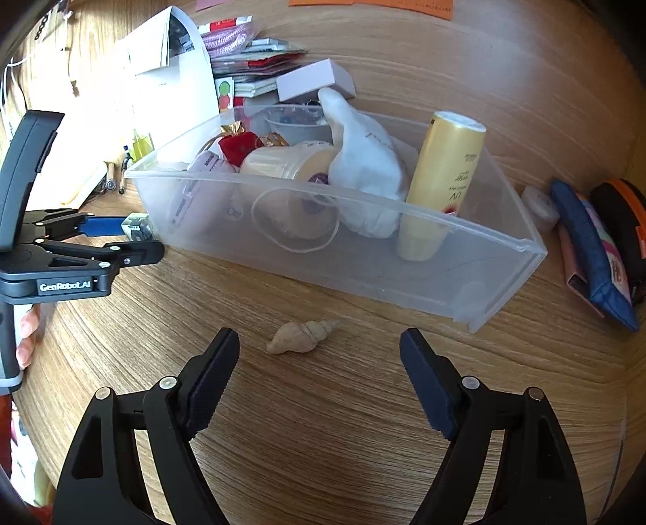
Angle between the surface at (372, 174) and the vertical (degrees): 19°
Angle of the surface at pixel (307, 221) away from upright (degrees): 7°
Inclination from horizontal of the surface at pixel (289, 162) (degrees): 25°
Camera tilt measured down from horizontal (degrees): 48°
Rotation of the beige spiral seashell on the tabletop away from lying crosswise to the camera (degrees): 17°
